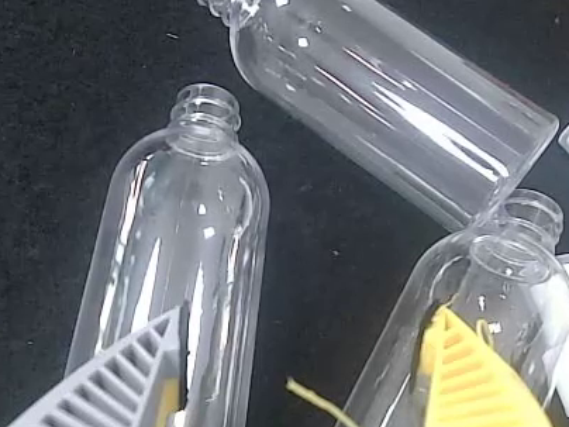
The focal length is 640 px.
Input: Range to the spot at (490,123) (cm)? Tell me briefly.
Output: 17.7 cm, roughly.
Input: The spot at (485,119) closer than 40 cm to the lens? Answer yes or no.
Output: yes
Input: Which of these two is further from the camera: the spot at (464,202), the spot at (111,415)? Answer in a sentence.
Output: I'd go with the spot at (464,202).
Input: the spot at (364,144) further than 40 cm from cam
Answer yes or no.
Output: no
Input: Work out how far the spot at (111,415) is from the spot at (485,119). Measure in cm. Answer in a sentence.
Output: The distance is about 12.7 cm.
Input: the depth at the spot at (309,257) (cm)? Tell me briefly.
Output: Roughly 19.3 cm.
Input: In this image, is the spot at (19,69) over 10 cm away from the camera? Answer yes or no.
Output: yes
